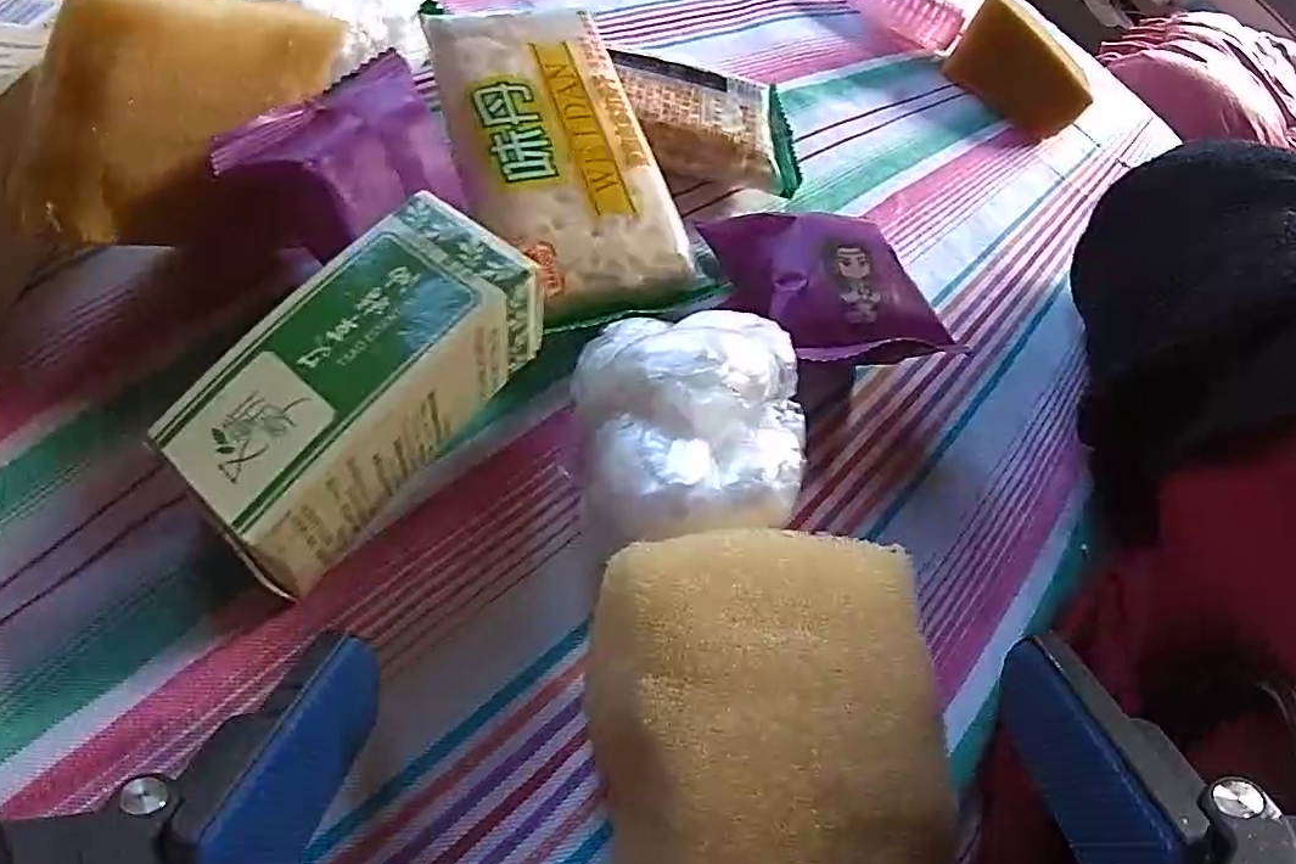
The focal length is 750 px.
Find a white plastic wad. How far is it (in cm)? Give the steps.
Position in the image: (688, 416)
Endpoints: (581, 443), (803, 418)
Apparent size = sqrt((803 - 581)^2 + (443 - 418)^2) = 223 px
Physical size: about 4.2 cm
Distance from the camera = focal length * physical size / apparent size = 750 * 4.2 / 223 = 14.1 cm
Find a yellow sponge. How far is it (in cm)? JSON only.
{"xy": [767, 745], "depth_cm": 9.7}
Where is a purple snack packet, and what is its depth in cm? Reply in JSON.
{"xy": [822, 289], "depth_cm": 17.7}
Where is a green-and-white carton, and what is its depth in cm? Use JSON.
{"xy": [353, 386], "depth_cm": 11.3}
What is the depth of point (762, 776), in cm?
9.4
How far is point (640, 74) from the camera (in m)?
0.220
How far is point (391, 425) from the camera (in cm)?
11.7
